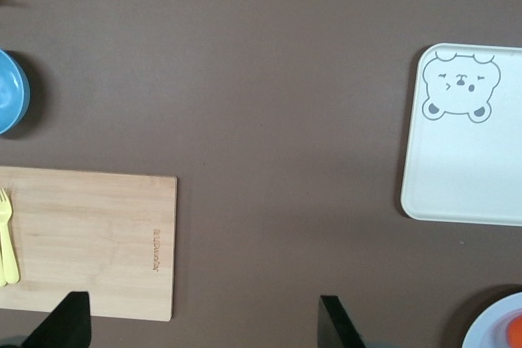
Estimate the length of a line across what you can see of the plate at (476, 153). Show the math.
Actual span: about 26.7 cm
Edge pixels: (472, 222), (483, 46)
Span in the image = sqrt((483 - 472)^2 + (222 - 46)^2) = 176 px
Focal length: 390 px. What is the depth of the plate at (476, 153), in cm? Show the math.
Distance = focal length * actual span / span in the image = 390 * 26.7 / 176 = 59.2 cm
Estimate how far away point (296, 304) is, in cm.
63.5
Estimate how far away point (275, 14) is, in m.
0.570
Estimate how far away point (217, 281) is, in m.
0.632
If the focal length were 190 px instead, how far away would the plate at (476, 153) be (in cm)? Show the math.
Distance = focal length * actual span / span in the image = 190 * 26.7 / 176 = 28.8 cm
